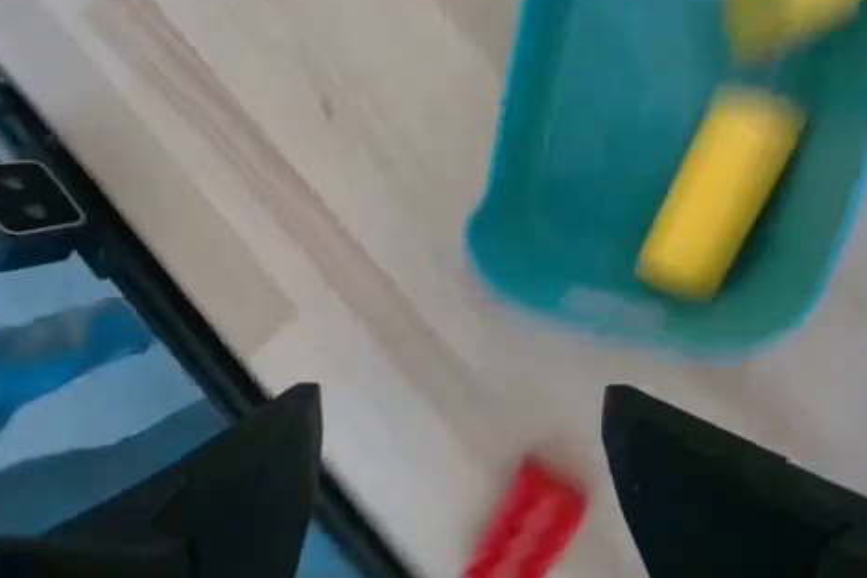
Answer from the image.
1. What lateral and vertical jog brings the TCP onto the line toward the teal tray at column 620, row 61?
6.6 cm right and 6.1 cm up, then it's aligned.
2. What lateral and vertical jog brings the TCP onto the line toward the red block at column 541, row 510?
4.5 cm right and 11.9 cm down, then it's aligned.
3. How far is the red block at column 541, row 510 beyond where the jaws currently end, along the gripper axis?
Roughly 11.4 cm.
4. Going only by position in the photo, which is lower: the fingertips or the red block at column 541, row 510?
In the photo, the red block at column 541, row 510 appears lower than the fingertips.
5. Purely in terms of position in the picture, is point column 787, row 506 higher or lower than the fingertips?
Point column 787, row 506 is lower in the picture.
